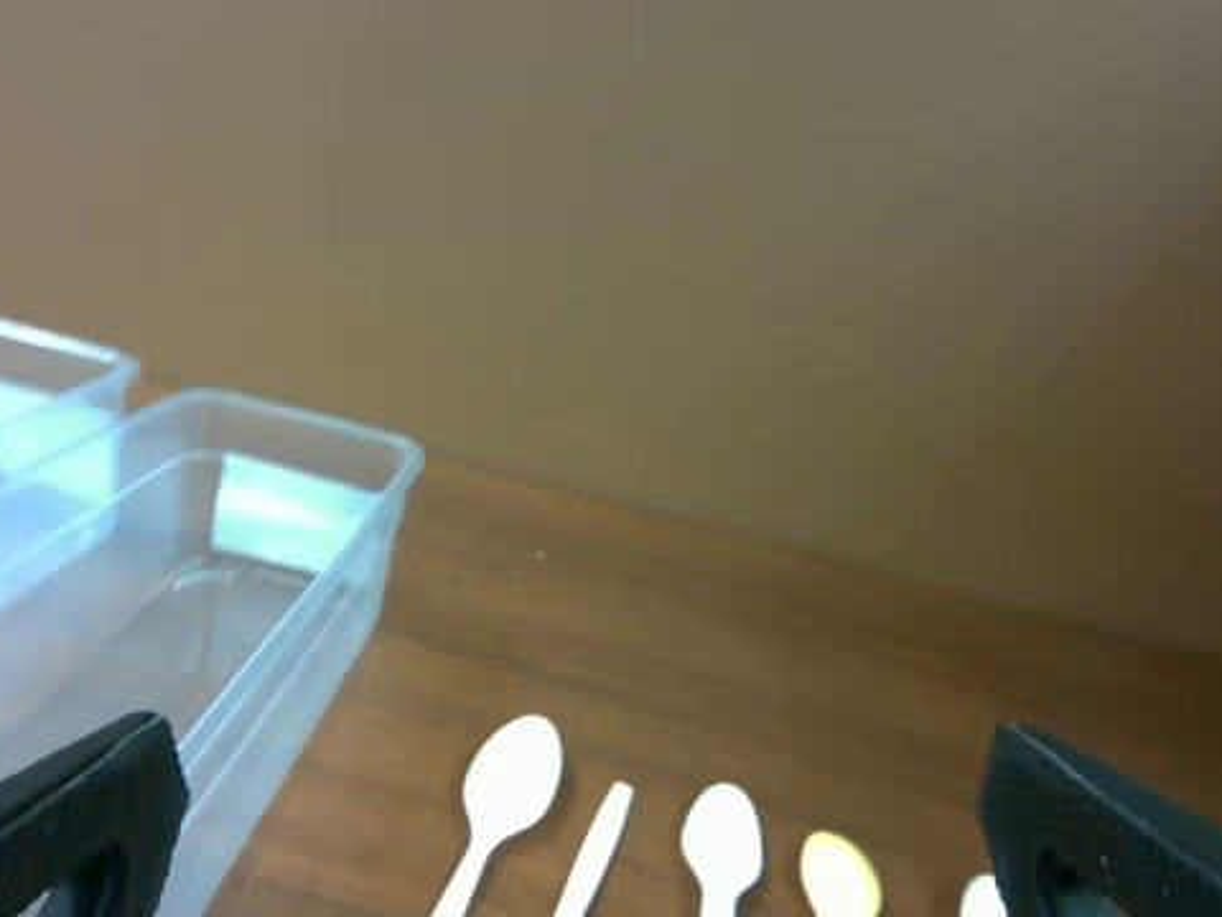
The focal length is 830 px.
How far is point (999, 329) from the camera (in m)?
0.563
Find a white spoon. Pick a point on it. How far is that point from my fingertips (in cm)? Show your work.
Where the fingertips would meet: pixel (578, 759), depth ≈ 9.5 cm
White spoon: pixel (721, 841), depth ≈ 34.1 cm
Ahead = object depth - fingertip depth = 34.1 - 9.5 = 24.6 cm
Right of the fingertips ≈ 5.9 cm
Down from the fingertips ≈ 12.5 cm
Total distance = √(ahead² + right² + down²) = √(24.6² + 5.9² + 12.5²) = 28.2 cm
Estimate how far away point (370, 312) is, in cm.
62.1
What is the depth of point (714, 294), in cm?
58.1
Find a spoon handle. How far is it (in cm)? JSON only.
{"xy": [467, 877], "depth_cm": 30.9}
